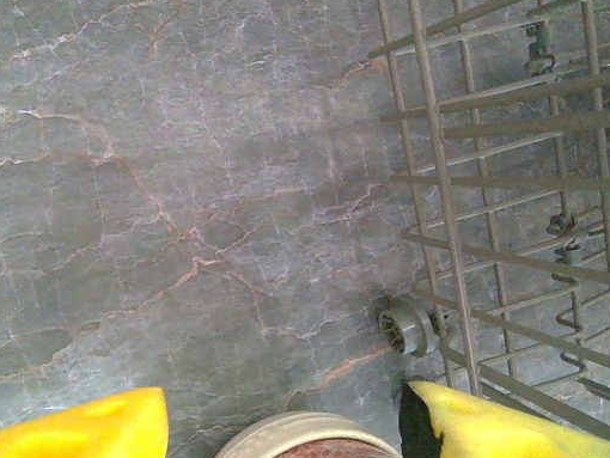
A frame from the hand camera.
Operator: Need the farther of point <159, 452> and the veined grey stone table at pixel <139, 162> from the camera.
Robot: veined grey stone table at pixel <139, 162>
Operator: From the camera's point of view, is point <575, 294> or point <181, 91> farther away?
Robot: point <575, 294>
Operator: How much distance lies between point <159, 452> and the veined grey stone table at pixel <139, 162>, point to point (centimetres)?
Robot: 15.7
